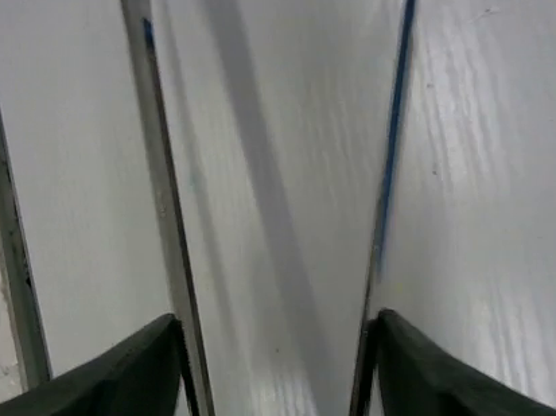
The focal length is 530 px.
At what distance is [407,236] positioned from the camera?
0.183 metres

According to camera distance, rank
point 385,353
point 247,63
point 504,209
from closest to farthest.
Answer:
1. point 385,353
2. point 504,209
3. point 247,63

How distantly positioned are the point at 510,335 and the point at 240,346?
0.095 meters

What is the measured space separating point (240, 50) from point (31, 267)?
0.386 feet

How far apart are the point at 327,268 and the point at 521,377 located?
0.248ft

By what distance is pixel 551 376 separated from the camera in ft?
0.558

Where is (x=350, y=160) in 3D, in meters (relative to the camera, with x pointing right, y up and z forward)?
(0.026, 0.016, 0.188)

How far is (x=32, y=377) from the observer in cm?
21.2

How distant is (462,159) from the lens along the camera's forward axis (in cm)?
18.0

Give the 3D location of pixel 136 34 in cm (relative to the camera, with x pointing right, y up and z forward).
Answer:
(-5.3, 6.5, 20.8)

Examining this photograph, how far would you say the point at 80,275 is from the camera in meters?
0.209

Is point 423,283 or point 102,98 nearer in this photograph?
point 423,283

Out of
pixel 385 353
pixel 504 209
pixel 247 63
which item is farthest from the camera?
pixel 247 63

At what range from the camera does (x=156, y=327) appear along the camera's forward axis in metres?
0.128

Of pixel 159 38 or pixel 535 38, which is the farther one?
pixel 159 38

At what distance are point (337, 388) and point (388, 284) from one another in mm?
42

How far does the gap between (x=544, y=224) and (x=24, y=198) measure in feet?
0.636

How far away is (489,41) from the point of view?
7.07 inches

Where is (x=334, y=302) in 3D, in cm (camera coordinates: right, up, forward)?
(2.0, -3.4, 18.7)

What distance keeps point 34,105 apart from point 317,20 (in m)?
0.115

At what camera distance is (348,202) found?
18.8 centimetres

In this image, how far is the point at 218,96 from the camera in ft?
0.655
